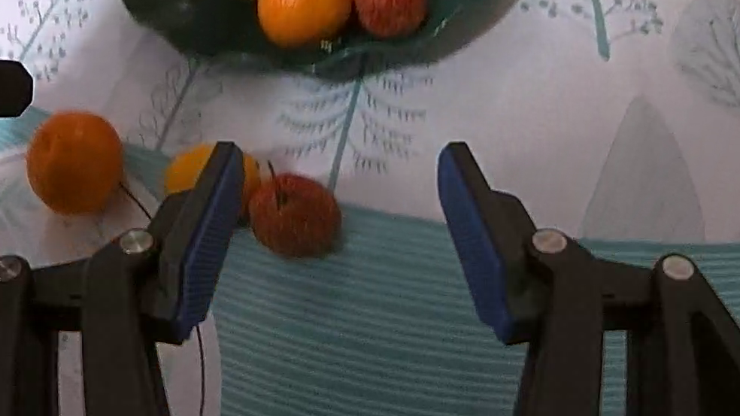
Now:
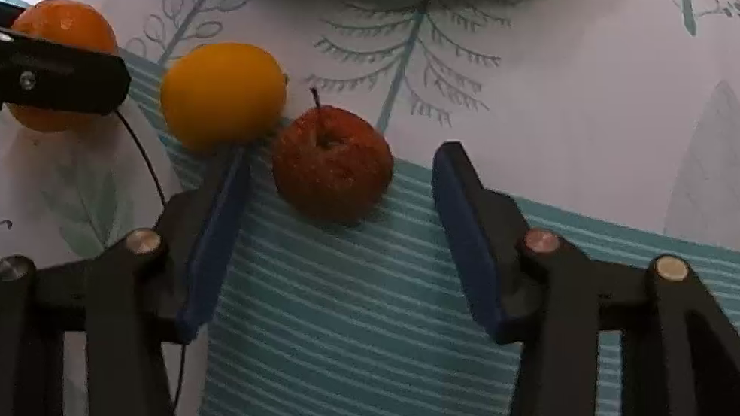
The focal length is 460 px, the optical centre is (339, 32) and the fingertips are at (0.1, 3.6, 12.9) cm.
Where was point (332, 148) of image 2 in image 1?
[289, 204]
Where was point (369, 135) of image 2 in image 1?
[318, 191]
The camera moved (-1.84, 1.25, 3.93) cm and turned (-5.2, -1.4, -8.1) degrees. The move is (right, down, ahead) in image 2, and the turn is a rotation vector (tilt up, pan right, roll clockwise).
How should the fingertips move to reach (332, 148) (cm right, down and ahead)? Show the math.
Match in image 1: (289, 204)
Lens distortion: too large to triangulate
Depth by eye ≈ 10.9 cm
Right of the camera = (x − centre x) × depth / focal length = (332 − 339) × 10.9 / 460 = -0.2 cm
Down from the camera = (y − centre y) × depth / focal length = (148 − 32) × 10.9 / 460 = 2.7 cm
From the fingertips = (right, down, depth) − fingertips = (-0.2, 2.7, 10.9) − (0.1, 3.6, 12.9) = (-0.3, -0.9, -2.0) cm
Is that point where the fingertips would close? maybe
